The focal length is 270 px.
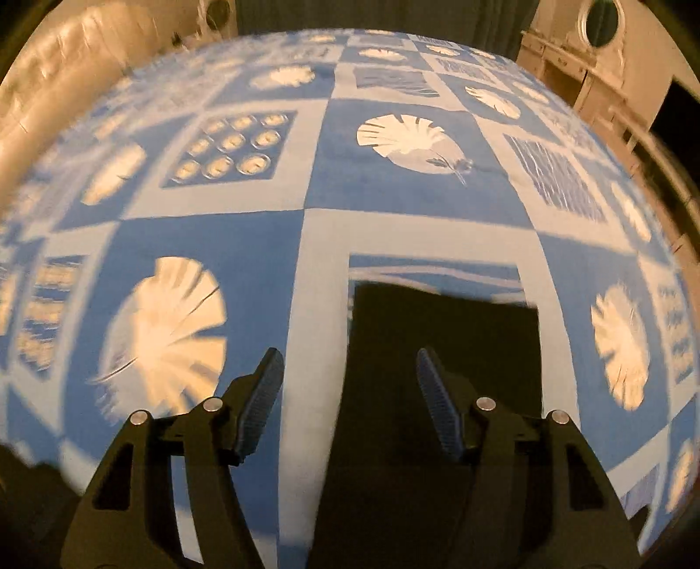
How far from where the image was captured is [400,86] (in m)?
0.39

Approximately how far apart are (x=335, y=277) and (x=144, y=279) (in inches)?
6.79

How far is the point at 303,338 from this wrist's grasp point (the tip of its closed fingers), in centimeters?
5.3

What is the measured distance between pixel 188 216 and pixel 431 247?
22.7 centimetres

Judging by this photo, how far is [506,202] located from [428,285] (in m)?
0.15

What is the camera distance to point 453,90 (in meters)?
0.40

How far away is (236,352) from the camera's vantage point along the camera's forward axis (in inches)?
6.49

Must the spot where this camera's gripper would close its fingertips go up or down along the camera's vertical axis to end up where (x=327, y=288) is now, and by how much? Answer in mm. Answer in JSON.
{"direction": "up", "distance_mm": 32}

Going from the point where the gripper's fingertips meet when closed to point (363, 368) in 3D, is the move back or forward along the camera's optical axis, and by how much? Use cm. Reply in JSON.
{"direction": "forward", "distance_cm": 3.3}

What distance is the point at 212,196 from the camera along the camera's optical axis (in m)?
0.24

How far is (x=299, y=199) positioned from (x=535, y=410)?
0.853ft

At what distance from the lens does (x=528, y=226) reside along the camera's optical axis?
0.747 feet

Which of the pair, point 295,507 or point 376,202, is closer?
point 295,507

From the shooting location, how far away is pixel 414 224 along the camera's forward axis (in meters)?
0.22

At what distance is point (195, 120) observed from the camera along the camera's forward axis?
0.33 metres

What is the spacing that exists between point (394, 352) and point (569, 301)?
17.7 cm

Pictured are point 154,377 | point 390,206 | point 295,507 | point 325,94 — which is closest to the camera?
point 295,507

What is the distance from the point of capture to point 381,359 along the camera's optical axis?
0.542ft

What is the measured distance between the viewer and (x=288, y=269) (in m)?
0.20

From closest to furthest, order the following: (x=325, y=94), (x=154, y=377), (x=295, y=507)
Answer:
(x=295, y=507), (x=154, y=377), (x=325, y=94)

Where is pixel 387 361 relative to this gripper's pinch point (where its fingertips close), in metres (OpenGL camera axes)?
(0.023, -0.013, -0.036)

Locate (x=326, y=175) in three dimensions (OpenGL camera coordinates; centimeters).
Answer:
(-2.3, 10.6, -25.2)

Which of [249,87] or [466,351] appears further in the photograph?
[249,87]

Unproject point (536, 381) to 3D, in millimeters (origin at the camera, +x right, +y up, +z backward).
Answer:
(137, -72, -154)

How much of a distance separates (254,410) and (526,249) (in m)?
0.25

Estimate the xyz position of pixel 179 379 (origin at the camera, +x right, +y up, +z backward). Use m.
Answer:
(-0.119, -0.068, -0.152)

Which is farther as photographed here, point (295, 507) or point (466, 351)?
point (466, 351)
